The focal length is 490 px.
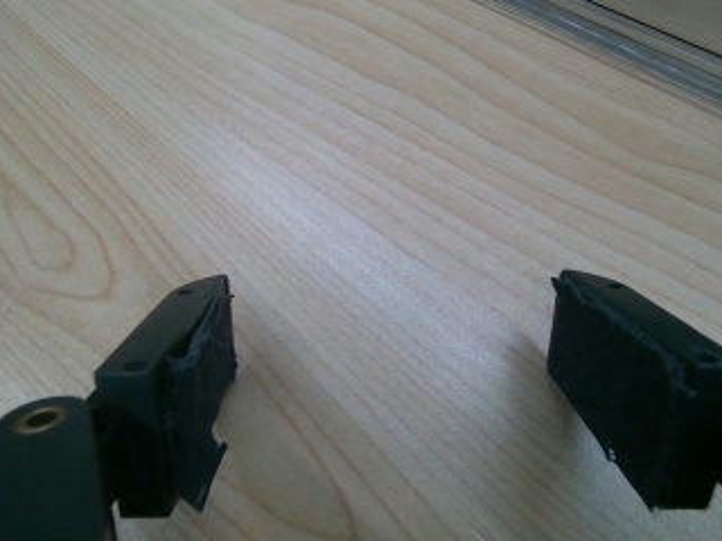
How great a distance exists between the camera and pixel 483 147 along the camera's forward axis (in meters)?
0.139

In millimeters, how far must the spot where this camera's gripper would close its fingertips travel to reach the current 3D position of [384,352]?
13

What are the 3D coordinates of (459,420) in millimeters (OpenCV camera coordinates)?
(20, 31, 101)

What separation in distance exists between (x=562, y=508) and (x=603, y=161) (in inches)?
3.61

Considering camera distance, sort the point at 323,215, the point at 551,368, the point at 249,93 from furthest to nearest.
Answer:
the point at 249,93, the point at 323,215, the point at 551,368

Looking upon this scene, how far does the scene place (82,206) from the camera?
12.7 cm

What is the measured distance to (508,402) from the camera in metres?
0.103

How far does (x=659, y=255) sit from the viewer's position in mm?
121

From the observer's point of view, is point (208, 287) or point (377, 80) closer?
point (208, 287)

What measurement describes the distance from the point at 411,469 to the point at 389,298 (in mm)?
38

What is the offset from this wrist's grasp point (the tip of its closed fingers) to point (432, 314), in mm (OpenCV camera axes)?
(10, 4, 0)

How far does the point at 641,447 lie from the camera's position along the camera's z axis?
69 mm

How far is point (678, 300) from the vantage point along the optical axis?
115mm

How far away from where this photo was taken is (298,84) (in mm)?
151

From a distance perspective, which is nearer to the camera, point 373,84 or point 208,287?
point 208,287

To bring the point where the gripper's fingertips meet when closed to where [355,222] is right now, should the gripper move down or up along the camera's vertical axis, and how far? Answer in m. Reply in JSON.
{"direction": "up", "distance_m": 0.019}

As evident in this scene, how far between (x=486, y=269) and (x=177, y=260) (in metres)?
0.075

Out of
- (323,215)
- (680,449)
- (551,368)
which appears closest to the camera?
(680,449)

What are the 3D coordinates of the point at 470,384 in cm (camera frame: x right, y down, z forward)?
(2.3, 2.4, 10.5)

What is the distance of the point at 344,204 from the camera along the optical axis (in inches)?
5.05

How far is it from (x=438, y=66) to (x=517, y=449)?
0.382 ft

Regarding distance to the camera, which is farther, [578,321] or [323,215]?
[323,215]

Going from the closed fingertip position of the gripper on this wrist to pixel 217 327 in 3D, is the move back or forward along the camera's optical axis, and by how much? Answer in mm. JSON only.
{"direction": "back", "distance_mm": 32}

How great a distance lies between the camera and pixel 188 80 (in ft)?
0.499

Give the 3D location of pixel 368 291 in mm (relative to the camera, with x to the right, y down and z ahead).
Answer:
(2, 5, 116)

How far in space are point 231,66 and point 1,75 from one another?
2.89 inches

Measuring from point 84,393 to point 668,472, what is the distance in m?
0.106
